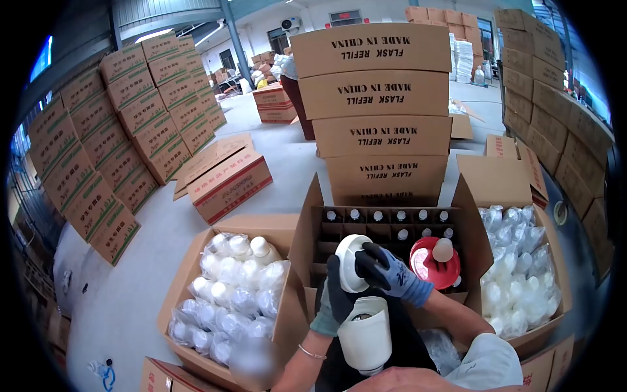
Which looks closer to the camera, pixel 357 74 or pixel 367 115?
pixel 357 74

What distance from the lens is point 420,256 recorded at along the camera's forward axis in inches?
28.17

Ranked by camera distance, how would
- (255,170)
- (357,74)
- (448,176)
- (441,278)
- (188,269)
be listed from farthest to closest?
(255,170) > (448,176) > (188,269) > (357,74) > (441,278)

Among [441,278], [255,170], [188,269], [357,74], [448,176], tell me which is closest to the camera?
[441,278]

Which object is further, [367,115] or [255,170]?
[255,170]

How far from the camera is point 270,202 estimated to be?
5.016 ft

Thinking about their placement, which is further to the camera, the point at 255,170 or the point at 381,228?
the point at 255,170

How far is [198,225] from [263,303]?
144.8 cm

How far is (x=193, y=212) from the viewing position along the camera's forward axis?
1.831 meters

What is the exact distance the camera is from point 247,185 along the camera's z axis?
159.2cm

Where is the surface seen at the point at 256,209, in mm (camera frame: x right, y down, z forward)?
(-432, 107, 1477)

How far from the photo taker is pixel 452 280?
0.588 m

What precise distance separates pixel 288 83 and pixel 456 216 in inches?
54.84

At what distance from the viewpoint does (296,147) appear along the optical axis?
7.127ft

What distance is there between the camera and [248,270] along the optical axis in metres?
0.775

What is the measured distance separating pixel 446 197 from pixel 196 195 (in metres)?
1.770

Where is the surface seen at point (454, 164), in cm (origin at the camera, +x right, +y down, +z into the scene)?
(76.0, -16.2, 87.8)

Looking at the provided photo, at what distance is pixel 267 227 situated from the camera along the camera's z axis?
108.1 cm

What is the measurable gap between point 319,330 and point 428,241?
2.003 feet

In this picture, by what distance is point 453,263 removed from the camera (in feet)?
2.048

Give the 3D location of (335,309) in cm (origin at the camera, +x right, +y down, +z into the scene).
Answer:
(4.2, 21.6, 33.2)

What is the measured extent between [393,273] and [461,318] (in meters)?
0.211

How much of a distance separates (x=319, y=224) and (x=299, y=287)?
0.321 meters
